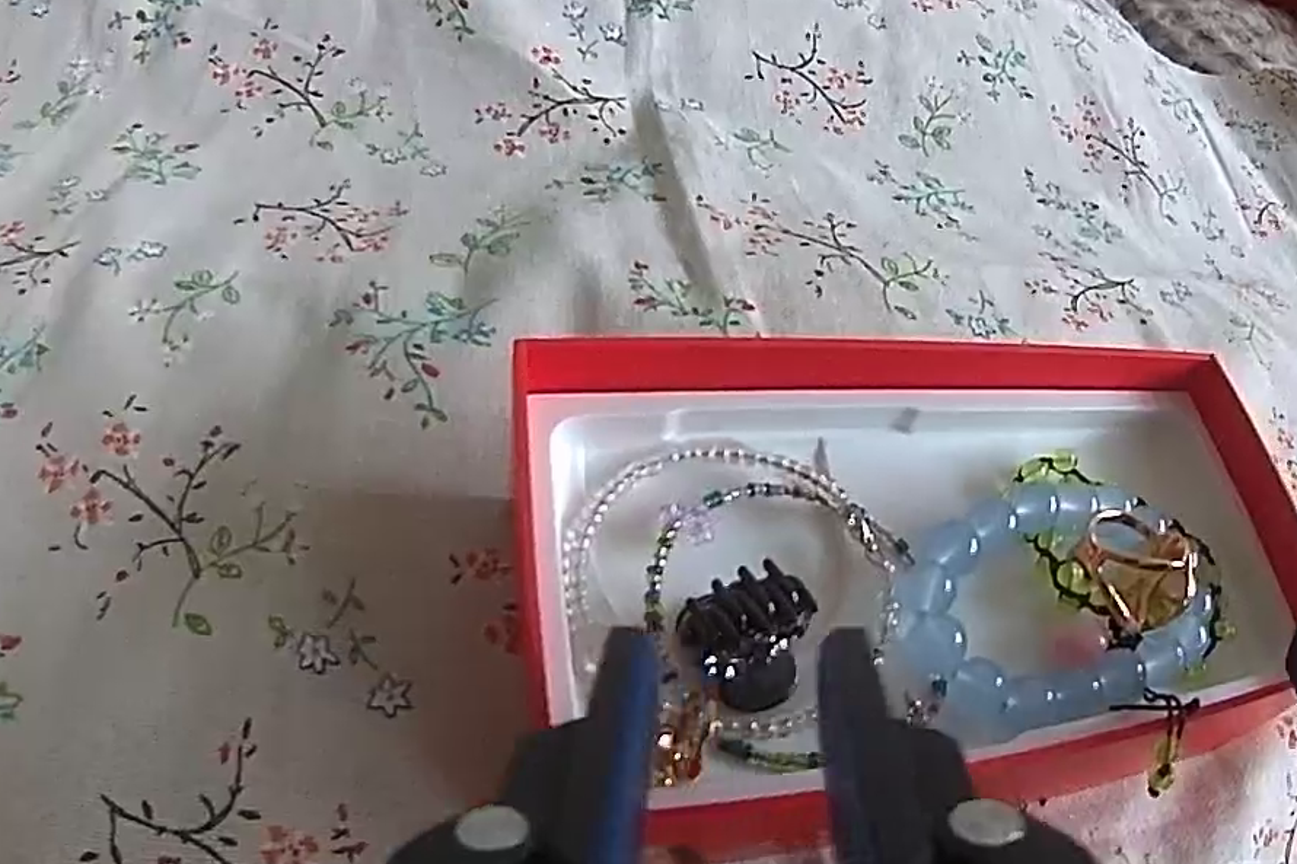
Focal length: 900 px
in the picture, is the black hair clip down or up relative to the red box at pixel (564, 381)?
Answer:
down
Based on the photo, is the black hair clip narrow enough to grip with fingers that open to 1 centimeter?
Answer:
No.
